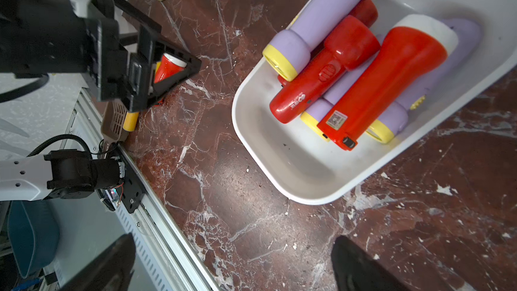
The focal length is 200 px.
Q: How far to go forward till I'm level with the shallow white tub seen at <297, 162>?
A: Still 16.9 cm.
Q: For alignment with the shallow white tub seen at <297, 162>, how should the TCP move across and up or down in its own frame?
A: Aligning the claw with the shallow white tub seen at <297, 162> in the gripper's own frame takes 9.2 cm to the right and 7.6 cm down.
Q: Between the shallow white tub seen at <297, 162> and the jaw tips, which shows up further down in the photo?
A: The jaw tips are further down in the photo.
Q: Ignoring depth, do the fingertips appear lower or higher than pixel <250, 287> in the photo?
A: The fingertips are higher in the photo.
